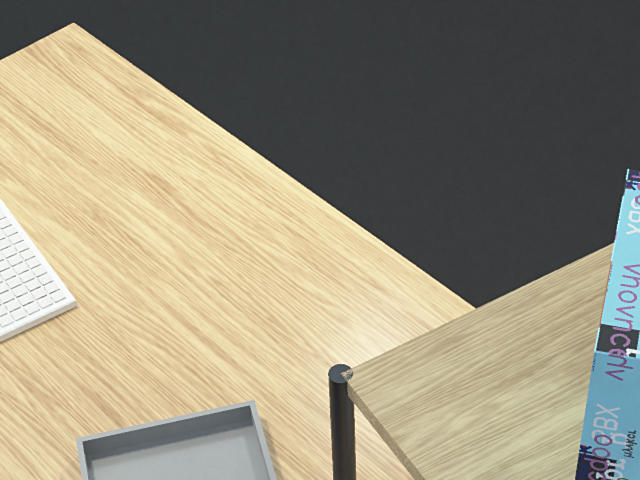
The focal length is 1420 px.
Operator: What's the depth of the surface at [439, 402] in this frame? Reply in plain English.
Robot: That's 3.6 ft.
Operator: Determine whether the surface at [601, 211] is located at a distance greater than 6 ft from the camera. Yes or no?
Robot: Yes.
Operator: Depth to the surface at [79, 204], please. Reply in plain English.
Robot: Around 6.7 ft.
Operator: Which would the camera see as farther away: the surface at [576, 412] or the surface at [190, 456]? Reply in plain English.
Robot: The surface at [190, 456] is further away.
